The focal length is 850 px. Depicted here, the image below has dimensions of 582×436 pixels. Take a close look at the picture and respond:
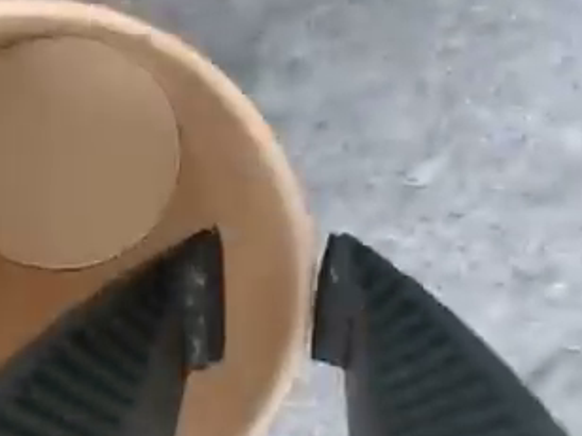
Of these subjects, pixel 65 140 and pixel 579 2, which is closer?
pixel 65 140

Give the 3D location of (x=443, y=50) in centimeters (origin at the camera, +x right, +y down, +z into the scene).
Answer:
(3.7, -4.1, 20.5)

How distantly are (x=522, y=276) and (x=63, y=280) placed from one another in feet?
0.388

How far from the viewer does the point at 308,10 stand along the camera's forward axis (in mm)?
195

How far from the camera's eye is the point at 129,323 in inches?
4.27

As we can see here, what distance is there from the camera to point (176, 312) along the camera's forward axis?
11.5 cm

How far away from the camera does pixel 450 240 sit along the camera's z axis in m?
0.222

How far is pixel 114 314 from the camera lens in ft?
0.360

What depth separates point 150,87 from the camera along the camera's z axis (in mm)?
182

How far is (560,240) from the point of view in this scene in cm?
22.9

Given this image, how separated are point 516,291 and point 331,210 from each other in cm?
5.7

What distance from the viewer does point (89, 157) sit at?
185 mm

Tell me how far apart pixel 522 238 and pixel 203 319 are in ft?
0.421

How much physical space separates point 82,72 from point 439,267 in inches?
4.09

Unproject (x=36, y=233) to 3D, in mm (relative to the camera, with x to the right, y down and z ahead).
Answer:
(-56, 3, 189)

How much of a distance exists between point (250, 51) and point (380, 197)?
5.0cm

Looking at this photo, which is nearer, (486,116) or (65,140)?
(65,140)

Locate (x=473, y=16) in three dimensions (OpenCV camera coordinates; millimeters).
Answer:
(45, -49, 204)

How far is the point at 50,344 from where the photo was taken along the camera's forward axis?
103 mm

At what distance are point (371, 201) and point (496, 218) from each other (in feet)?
0.114

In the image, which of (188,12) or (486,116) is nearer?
(188,12)
